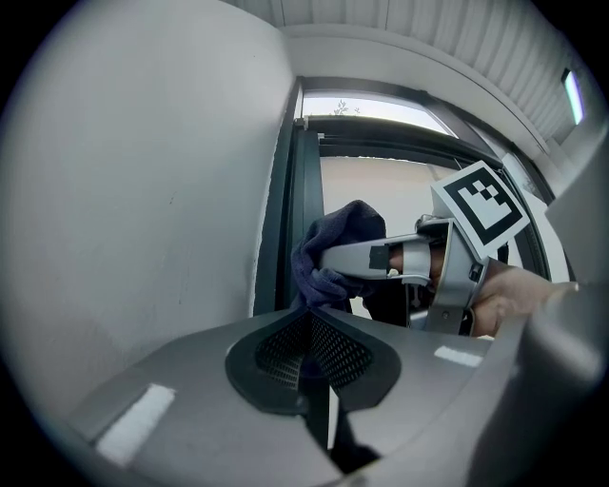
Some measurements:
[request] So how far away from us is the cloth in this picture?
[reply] About 0.140 m.
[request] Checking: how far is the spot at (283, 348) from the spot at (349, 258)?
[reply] About 0.087 m.
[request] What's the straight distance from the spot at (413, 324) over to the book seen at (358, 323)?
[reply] Can't see any book.
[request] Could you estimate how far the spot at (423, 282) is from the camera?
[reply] About 0.089 m.
